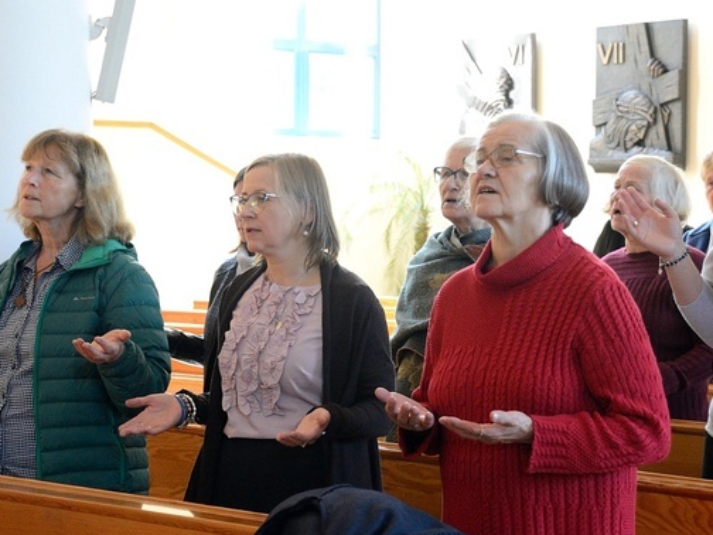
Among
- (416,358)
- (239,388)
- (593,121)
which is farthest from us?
(593,121)

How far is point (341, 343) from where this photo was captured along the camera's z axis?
2686mm

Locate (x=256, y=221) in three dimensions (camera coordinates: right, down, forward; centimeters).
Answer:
(-21, -10, 280)

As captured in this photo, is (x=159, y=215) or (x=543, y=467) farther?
(x=159, y=215)

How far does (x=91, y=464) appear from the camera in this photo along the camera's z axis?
9.75 feet

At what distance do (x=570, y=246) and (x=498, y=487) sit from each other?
432 millimetres

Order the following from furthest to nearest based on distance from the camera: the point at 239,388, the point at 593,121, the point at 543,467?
the point at 593,121 → the point at 239,388 → the point at 543,467

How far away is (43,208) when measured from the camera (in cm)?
307

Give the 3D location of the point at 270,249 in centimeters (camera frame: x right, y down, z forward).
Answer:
(-18, -4, 282)

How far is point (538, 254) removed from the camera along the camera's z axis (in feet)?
7.51

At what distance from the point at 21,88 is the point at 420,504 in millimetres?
1904

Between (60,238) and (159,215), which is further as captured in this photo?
(159,215)

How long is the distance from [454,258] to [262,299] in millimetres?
1032

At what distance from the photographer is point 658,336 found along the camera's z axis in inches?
139

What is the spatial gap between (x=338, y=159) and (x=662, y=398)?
9.03 meters

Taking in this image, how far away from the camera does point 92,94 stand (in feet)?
14.7

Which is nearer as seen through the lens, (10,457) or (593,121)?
(10,457)

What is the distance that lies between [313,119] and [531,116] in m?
9.03

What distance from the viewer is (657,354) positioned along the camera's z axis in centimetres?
353

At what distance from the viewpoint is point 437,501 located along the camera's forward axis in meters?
3.27

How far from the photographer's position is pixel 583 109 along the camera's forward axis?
9.49 metres

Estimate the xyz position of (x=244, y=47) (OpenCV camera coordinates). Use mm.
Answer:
(-914, -1787, 10882)

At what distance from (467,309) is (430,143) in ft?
28.6
